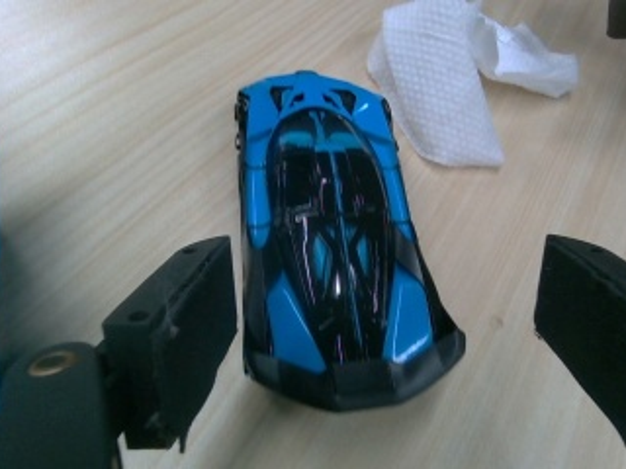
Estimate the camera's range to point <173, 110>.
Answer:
roughly 200 millimetres
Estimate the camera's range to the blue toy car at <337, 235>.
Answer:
roughly 146 millimetres
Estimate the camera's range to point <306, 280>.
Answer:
roughly 138 millimetres
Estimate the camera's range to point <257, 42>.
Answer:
roughly 229 millimetres
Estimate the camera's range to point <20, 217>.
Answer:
roughly 166 millimetres
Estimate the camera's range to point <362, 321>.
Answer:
roughly 133 millimetres
